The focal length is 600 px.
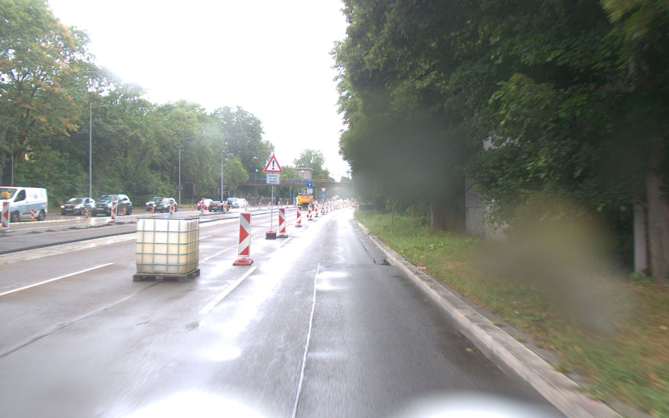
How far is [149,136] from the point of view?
71268 millimetres

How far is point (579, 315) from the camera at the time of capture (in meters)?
6.68

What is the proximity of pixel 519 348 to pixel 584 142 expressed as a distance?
549cm

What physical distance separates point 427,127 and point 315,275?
11.6 meters

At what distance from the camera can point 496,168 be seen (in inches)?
467

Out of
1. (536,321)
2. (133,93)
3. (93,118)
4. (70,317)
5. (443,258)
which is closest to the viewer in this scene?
(536,321)

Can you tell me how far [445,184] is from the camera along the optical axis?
24.6 meters

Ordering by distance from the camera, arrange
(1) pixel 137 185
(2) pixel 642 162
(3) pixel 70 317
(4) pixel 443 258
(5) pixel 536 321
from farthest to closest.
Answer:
(1) pixel 137 185, (4) pixel 443 258, (2) pixel 642 162, (3) pixel 70 317, (5) pixel 536 321

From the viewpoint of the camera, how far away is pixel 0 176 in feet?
138

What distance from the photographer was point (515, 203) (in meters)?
11.5

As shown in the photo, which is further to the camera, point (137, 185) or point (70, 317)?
point (137, 185)

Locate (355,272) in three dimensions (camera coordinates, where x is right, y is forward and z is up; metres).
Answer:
(0.48, 13.42, -1.34)

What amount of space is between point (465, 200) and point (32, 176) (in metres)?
45.5

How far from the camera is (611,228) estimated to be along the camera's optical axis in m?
11.1

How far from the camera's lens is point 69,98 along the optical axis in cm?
4632

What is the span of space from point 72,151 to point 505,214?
194ft

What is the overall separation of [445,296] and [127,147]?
58418 mm

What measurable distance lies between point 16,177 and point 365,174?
93.0 ft

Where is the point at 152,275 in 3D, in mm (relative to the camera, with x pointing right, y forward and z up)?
(-3479, 11574, -1221)

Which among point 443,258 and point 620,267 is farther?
point 443,258

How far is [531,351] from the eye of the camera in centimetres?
574

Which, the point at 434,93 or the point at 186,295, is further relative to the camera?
the point at 434,93

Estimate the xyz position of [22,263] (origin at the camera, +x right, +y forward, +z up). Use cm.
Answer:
(-738, 1432, -123)
